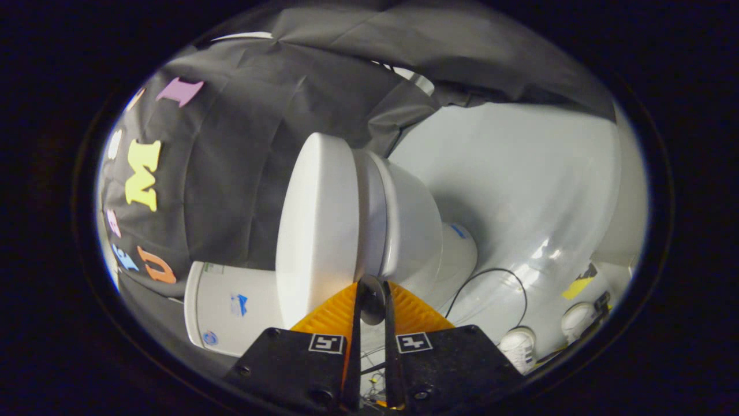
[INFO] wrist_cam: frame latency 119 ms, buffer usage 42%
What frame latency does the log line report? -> The log line reports a frame latency of 119 ms.
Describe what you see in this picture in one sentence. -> A gripper with orange fingers is in front of a white rounded object, with a black cloth bearing colourful letters on one side and a pale shiny surface and white shoes on the other.
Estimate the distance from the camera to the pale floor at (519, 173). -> Roughly 350 mm
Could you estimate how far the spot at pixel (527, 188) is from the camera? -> Roughly 327 mm
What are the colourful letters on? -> The colourful letters are on the black cloth.
